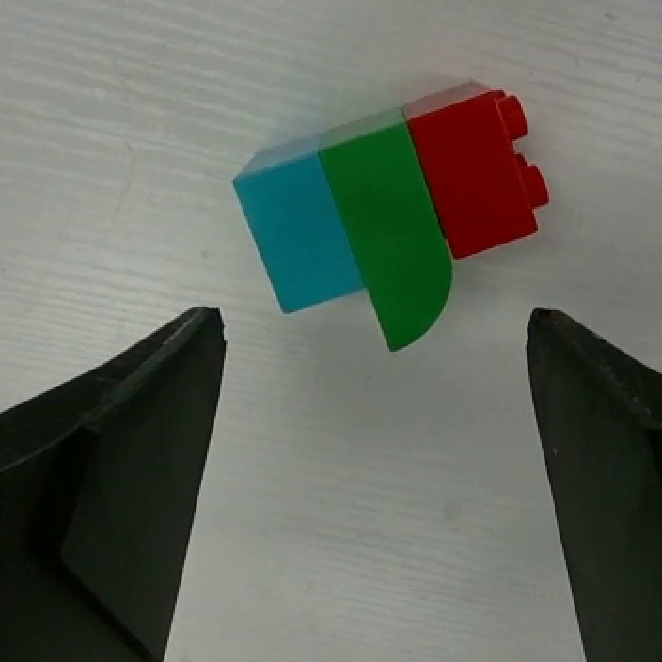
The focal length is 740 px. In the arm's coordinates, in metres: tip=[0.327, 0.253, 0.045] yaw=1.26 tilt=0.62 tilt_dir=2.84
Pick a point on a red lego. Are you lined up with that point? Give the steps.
Red lego: pixel (484, 187)
Spot straight below the gripper: (372, 309)
Gap right in the image: about 0.023 m
Gap up in the image: about 0.026 m
Image right, in the arm's axes = (cos(yaw), sin(yaw)) = (cos(1.26), sin(1.26)) = (0.306, 0.952)
Image up, in the arm's axes = (-sin(yaw), cos(yaw)) = (-0.952, 0.306)
Move = gap right * image right + gap up * image up = 0.023 * (0.306, 0.952) + 0.026 * (-0.952, 0.306) = (-0.018, 0.030) m
Goal = tip + move = (0.327, 0.253) + (-0.018, 0.030) = (0.309, 0.283) m
Distance to move = sqrt((-0.018)^2 + 0.030^2) = 0.035 m
Lined up (within 0.02 m)? 0.035 >= 0.02, so no
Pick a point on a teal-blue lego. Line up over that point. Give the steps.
Teal-blue lego: pixel (284, 190)
Spot straight below the gripper: (372, 309)
Gap right in the image: about -0.018 m
Gap up in the image: about 0.026 m
Image right, in the arm's axes = (cos(yaw), sin(yaw)) = (cos(1.26), sin(1.26)) = (0.306, 0.952)
Image up, in the arm's axes = (-sin(yaw), cos(yaw)) = (-0.952, 0.306)
Move = gap right * image right + gap up * image up = -0.018 * (0.306, 0.952) + 0.026 * (-0.952, 0.306) = (-0.030, -0.009) m
Goal = tip + move = (0.327, 0.253) + (-0.030, -0.009) = (0.297, 0.244) m
Distance to move = sqrt((-0.030)^2 + (-0.009)^2) = 0.031 m
Lined up before moving (within 0.02 m)? 0.031 >= 0.02, so no
